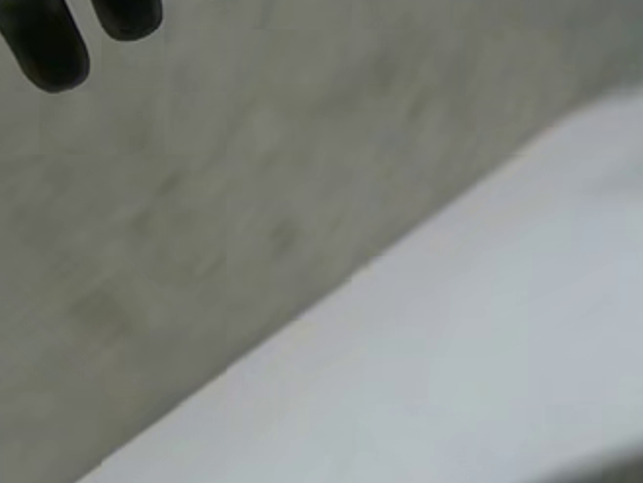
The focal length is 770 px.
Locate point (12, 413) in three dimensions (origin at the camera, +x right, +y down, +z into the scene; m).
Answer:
(-0.241, 0.135, 0.606)

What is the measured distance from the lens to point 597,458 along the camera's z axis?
0.315 m

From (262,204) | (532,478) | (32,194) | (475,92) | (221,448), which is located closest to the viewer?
(532,478)

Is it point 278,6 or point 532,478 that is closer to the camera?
point 532,478

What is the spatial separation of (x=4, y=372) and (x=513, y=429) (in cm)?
41.4

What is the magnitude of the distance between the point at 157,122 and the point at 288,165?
0.429ft

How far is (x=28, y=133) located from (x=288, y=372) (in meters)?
0.281

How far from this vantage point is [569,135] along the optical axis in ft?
2.724

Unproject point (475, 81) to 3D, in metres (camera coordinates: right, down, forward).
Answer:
(0.174, -0.180, 0.858)

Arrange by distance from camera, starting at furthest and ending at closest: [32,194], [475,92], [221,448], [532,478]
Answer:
[475,92], [32,194], [221,448], [532,478]

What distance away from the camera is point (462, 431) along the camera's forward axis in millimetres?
387

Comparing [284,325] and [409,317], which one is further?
[284,325]

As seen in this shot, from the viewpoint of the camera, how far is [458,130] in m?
0.842

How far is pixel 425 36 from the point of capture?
0.824 metres

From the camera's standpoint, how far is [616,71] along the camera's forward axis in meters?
0.977

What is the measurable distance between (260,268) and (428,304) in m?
0.196

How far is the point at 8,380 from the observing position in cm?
60.6

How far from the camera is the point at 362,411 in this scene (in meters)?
0.466

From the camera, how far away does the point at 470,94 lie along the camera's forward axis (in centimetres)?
85.2

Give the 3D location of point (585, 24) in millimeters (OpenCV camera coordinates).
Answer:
(331, -272, 950)

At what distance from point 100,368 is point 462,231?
341 mm

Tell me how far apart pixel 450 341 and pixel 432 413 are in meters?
0.084

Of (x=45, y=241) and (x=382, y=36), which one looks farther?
(x=382, y=36)
